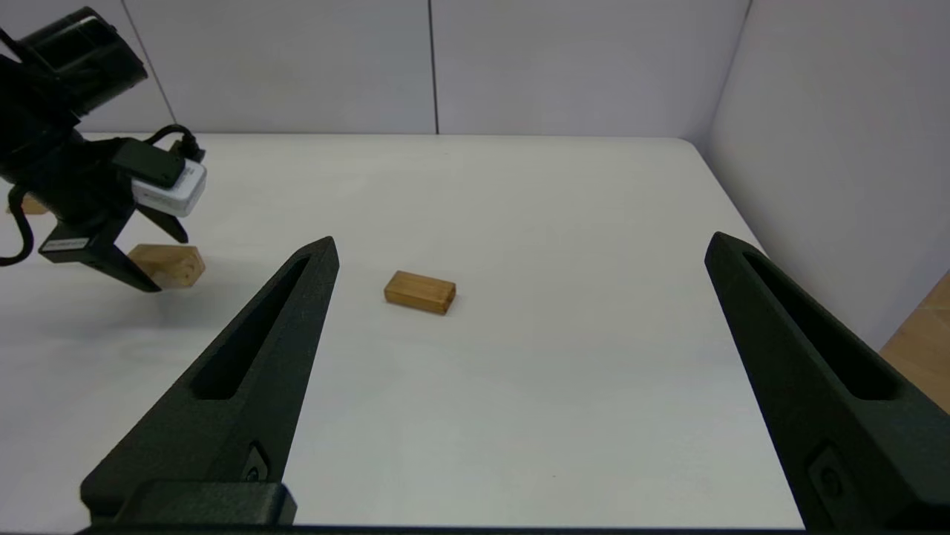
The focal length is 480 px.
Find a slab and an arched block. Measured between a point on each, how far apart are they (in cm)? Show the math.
Slab: at (420, 292), depth: about 40.5 cm
Arched block: at (168, 264), depth: about 41.0 cm
Offset in the image plane: about 22.0 cm
Depth offset = 41.0 - 40.5 = 0.5 cm
Distance = sqrt(offset in the image plane^2 + depth offset^2) = sqrt(22.0^2 + 0.5^2) = 22.0 cm
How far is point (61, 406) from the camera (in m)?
0.332
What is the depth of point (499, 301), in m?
0.414
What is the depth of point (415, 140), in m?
0.675
